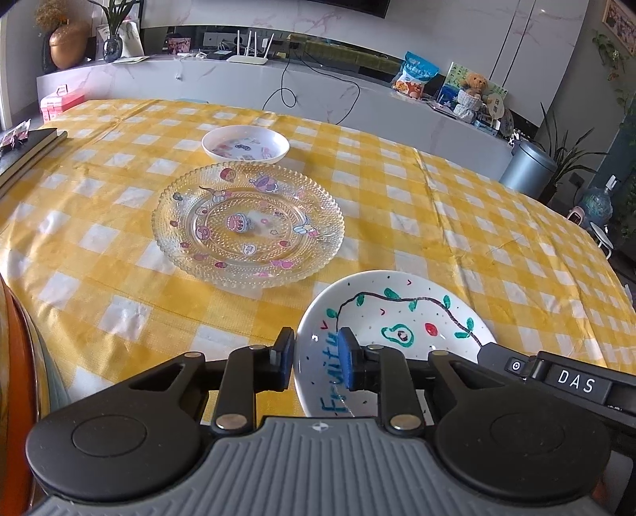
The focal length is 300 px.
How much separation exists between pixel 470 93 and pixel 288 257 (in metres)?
1.613

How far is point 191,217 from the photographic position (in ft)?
0.701

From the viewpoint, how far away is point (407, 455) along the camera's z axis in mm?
49

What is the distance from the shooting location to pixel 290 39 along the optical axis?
1.242 m

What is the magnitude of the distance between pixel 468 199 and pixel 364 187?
16.7 cm

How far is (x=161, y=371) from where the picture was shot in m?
0.078

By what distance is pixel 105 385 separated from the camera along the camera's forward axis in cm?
11.9

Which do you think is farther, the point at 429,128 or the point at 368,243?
the point at 429,128

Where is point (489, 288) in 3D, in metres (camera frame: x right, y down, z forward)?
(0.159, 0.022, 0.245)

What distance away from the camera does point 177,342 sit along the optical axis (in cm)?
15.0

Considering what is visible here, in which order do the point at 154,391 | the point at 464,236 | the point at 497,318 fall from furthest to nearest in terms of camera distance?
the point at 464,236, the point at 497,318, the point at 154,391

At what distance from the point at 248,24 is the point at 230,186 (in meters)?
1.557

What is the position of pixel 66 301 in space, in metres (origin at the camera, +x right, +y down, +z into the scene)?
(-0.166, 0.024, 0.141)

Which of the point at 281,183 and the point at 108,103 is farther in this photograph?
the point at 108,103

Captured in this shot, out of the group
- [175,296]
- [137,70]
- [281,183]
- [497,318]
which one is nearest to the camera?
[175,296]

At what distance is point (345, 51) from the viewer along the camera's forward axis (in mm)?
1293

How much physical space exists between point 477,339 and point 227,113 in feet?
1.394

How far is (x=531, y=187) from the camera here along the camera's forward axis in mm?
1206

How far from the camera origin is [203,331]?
0.522 ft

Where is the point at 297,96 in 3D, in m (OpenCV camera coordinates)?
(-0.106, -0.806, 1.252)

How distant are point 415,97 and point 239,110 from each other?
130.2 cm

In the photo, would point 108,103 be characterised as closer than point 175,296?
No

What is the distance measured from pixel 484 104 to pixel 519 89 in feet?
1.053
